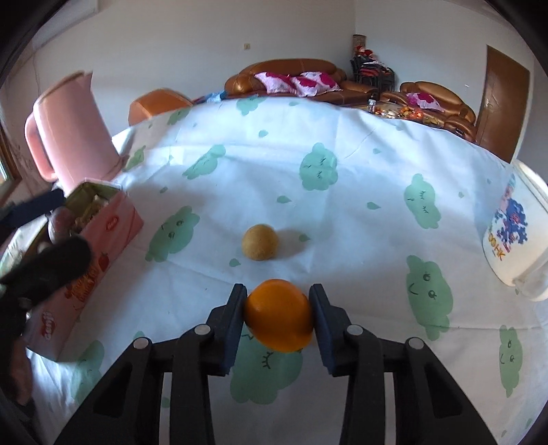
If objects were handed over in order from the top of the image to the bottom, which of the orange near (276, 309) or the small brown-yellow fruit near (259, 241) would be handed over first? the small brown-yellow fruit
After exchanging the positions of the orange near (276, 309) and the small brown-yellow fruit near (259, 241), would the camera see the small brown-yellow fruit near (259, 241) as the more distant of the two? no
